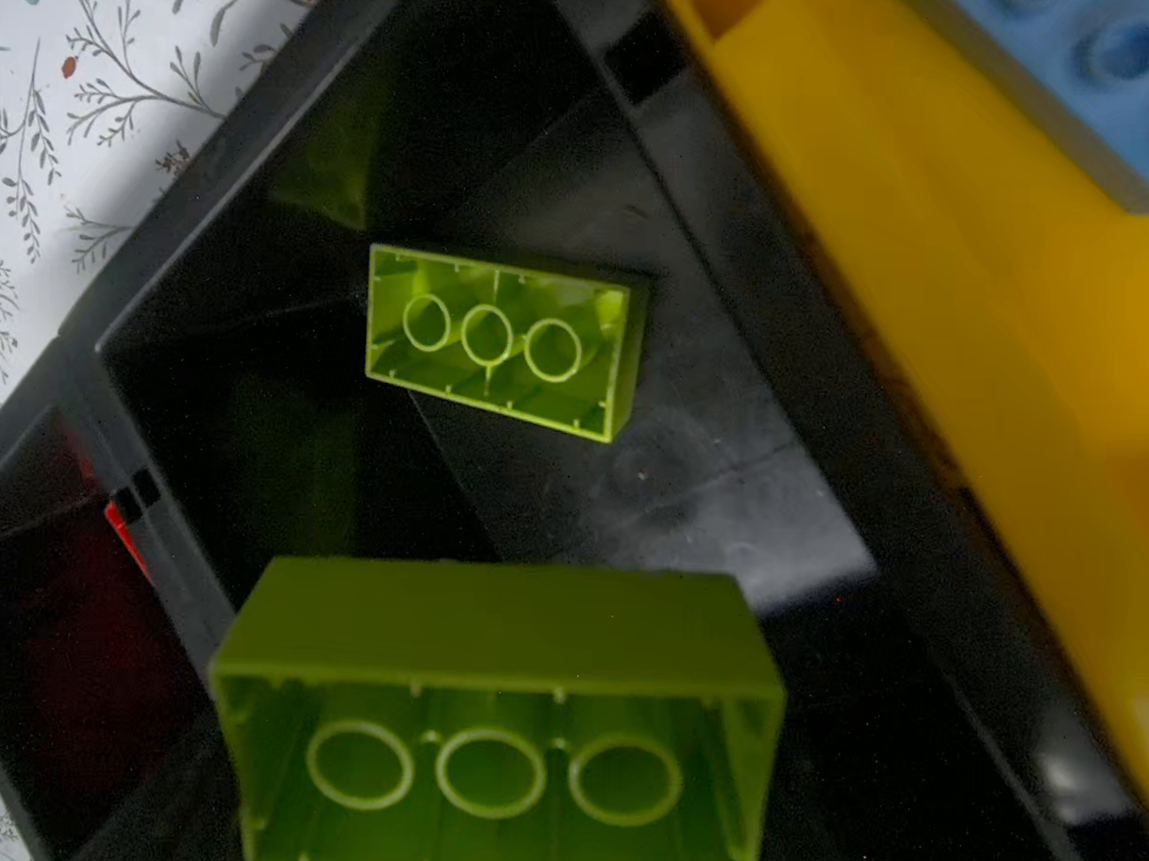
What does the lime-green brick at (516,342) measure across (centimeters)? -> 3.1 cm
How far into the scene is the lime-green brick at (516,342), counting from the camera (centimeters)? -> 14.4 cm
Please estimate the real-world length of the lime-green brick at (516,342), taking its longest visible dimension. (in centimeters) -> 6.6 cm
